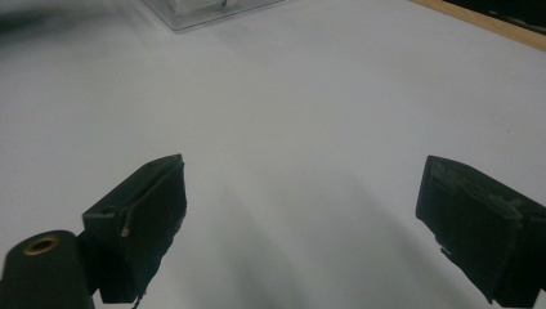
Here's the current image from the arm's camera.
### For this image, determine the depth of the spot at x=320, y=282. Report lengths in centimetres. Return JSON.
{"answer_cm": 14.8}

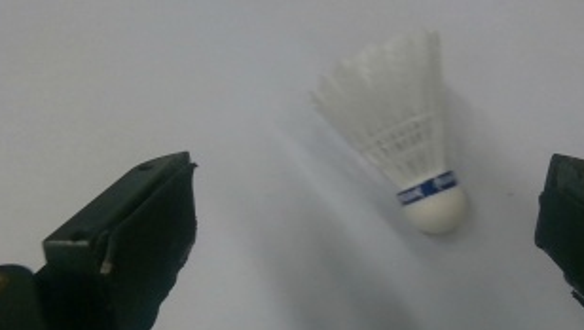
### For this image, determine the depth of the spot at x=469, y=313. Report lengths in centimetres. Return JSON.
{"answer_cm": 16.4}

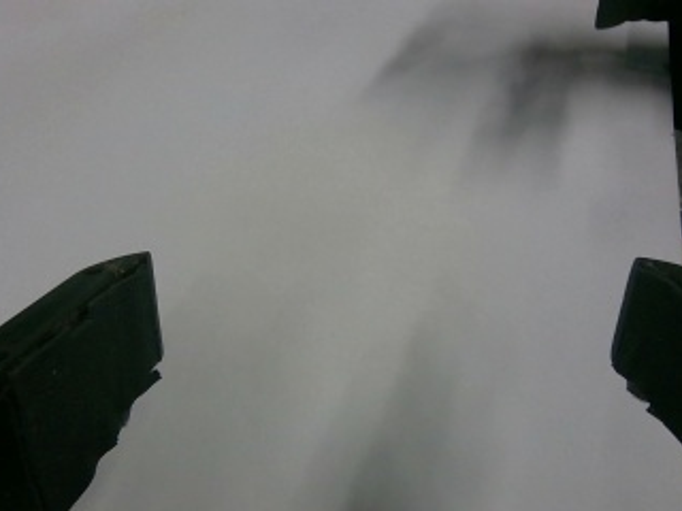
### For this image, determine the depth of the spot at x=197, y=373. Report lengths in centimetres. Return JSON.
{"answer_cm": 16.9}

